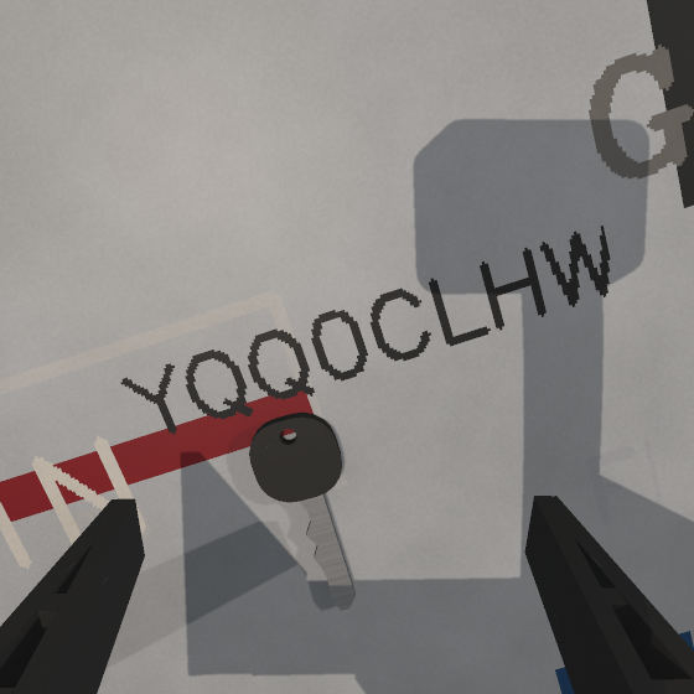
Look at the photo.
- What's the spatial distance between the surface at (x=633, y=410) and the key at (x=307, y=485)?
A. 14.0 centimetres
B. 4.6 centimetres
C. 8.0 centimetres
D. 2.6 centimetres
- C
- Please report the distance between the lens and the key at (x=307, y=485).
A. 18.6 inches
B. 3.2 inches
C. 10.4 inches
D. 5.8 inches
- D
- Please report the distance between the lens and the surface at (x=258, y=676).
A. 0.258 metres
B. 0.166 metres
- B
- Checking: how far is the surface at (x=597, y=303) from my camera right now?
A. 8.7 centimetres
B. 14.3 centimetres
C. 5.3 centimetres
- B
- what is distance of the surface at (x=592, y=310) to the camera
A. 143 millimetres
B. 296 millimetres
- A
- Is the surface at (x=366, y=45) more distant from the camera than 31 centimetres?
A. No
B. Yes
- A
